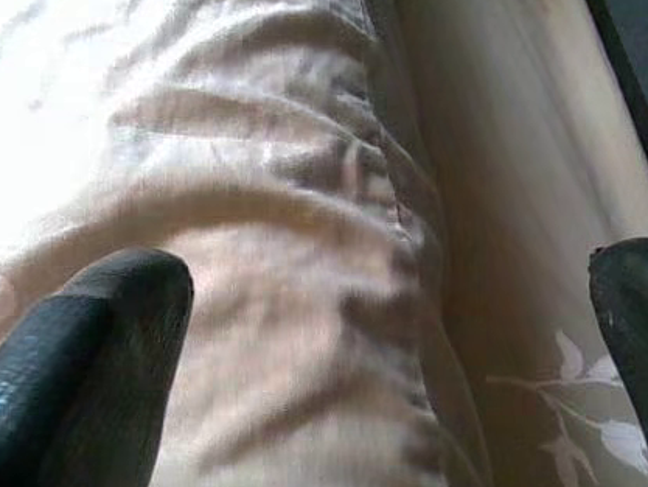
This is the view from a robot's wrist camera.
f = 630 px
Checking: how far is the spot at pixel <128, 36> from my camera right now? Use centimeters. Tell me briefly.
The spot at pixel <128, 36> sits 21.6 centimeters from the camera.

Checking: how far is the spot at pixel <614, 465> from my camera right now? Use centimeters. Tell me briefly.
The spot at pixel <614, 465> sits 23.9 centimeters from the camera.

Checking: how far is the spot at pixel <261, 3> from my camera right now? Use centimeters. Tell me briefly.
The spot at pixel <261, 3> sits 22.1 centimeters from the camera.

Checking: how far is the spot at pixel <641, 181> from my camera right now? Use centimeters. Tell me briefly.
The spot at pixel <641, 181> sits 32.3 centimeters from the camera.

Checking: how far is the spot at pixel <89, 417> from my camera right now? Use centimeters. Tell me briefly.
The spot at pixel <89, 417> sits 6.6 centimeters from the camera.

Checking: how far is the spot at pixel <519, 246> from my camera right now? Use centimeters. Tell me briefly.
The spot at pixel <519, 246> sits 30.8 centimeters from the camera.

